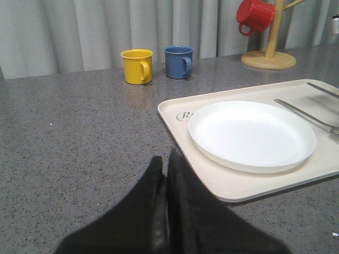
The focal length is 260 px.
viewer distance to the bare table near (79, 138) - 42 centimeters
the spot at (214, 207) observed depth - 8 centimeters
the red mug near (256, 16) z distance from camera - 65 centimeters
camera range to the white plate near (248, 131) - 42 centimeters
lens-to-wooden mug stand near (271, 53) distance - 75 centimeters
